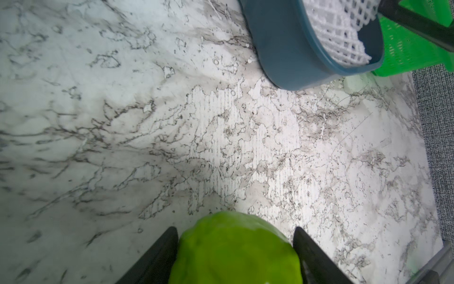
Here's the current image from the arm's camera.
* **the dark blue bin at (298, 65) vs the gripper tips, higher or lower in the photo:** Higher.
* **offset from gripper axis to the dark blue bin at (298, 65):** Right by 5.8 centimetres, then up by 8.3 centimetres.
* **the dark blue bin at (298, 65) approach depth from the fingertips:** 8.9 centimetres.
